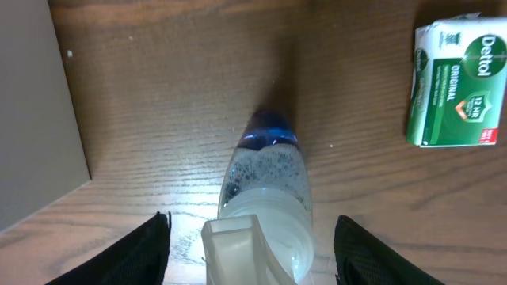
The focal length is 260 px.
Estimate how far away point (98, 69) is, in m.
0.215
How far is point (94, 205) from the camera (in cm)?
24.6
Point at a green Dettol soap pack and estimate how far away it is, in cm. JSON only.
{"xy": [460, 56], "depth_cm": 16.8}
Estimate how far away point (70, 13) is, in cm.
20.6
